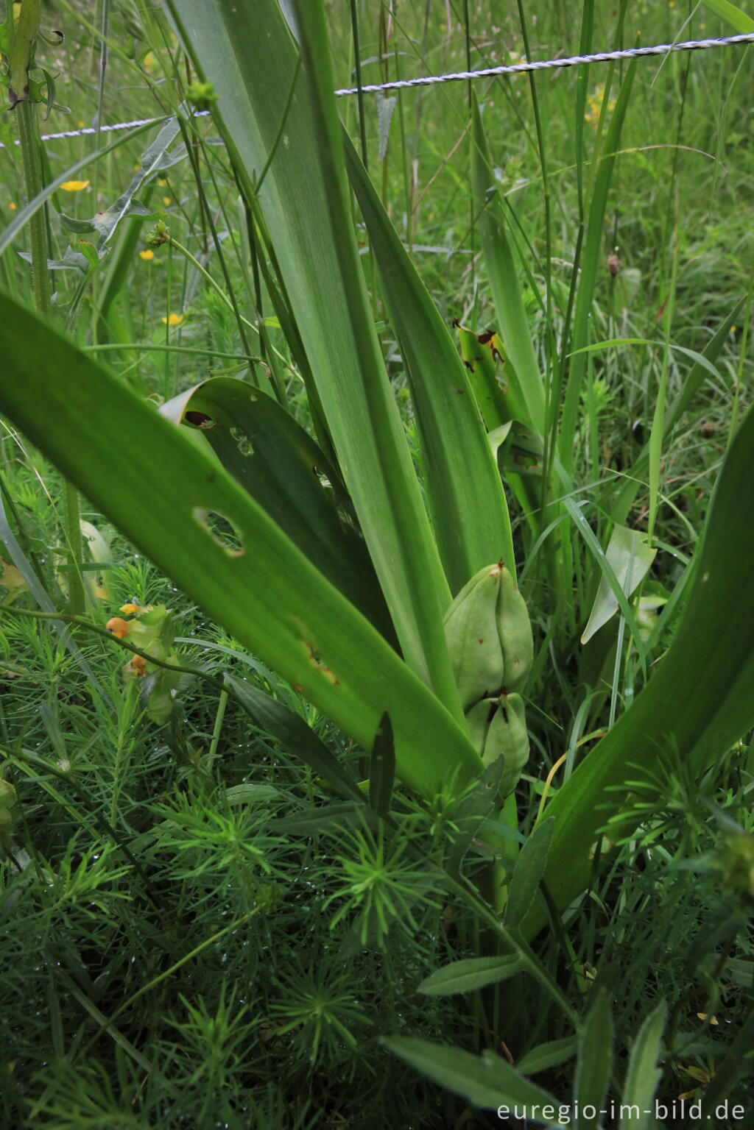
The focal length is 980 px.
**Question:** Work out how long the green seed pod at (476, 638) is.
**Answer:** 4.0 cm.

**Question:** If I'm looking through this camera, how far away is the lanceolate green leaf at (439, 406)?
**Answer:** 33.1 cm.

**Question:** What depth would a depth sensor at the camera report for the green seed pod at (476, 638)?
**Answer:** 29.1 cm.

